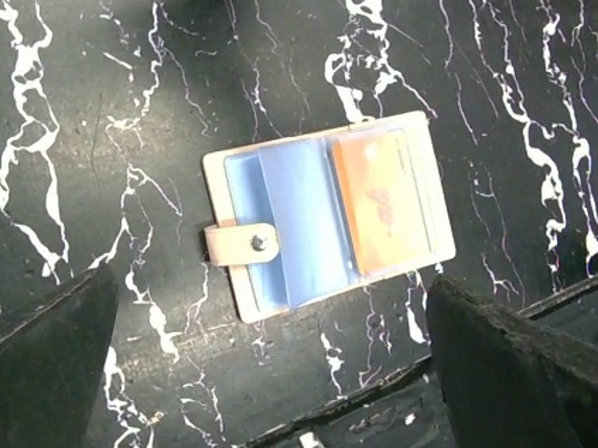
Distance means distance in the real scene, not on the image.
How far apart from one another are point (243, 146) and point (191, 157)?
34mm

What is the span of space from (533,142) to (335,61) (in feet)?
0.572

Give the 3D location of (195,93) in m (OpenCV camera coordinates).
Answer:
(-0.062, -0.078, 0.327)

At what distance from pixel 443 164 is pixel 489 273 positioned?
0.287 ft

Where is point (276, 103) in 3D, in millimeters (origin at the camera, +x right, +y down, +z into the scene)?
(-14, -75, 347)

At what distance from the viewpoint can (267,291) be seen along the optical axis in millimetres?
336

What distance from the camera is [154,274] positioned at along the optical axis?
1.034 ft

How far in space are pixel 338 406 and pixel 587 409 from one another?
0.303 m

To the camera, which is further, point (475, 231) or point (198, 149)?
point (475, 231)

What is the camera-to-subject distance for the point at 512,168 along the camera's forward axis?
42.1 cm

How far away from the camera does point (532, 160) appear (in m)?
0.428

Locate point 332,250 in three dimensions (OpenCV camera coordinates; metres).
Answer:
(0.021, 0.017, 0.350)

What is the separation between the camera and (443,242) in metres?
0.388

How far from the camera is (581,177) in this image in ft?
1.471

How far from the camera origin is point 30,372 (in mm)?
96

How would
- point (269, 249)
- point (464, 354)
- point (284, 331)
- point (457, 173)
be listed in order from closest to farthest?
point (464, 354), point (269, 249), point (284, 331), point (457, 173)

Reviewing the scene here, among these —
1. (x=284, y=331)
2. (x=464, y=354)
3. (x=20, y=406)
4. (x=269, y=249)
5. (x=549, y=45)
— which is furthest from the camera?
(x=549, y=45)

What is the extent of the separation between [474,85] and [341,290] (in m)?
0.183

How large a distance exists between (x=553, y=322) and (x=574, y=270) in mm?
46

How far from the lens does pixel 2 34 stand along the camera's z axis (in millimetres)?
286

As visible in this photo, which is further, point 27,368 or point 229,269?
point 229,269

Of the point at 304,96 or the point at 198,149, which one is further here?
the point at 304,96

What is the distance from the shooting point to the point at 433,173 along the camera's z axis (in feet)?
1.255
